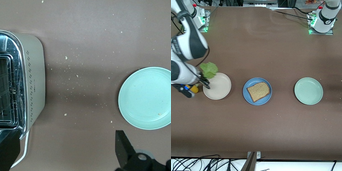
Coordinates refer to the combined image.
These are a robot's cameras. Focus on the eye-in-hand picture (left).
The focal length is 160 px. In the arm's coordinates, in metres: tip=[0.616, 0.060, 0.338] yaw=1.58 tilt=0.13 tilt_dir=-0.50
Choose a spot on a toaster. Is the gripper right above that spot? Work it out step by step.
Toaster: at (33, 83)
Spot straight below the gripper: (81, 70)
Offset right in the image: about -0.109 m
Offset up in the image: about -0.006 m
Image right, in the arm's axes = (cos(yaw), sin(yaw)) = (cos(1.58), sin(1.58)) = (-0.009, 1.000)
Image up, in the arm's axes = (-sin(yaw), cos(yaw)) = (-1.000, -0.009)
Move = offset right * image right + offset up * image up = -0.109 * (-0.009, 1.000) + (-0.006) * (-1.000, -0.009) = (0.007, -0.109) m
Target = tip + move = (0.616, 0.060) + (0.007, -0.109) = (0.623, -0.049) m
Length of the move = sqrt(0.007^2 + (-0.109)^2) = 0.109 m
Lined up (within 0.02 m)? 0.109 >= 0.02, so no
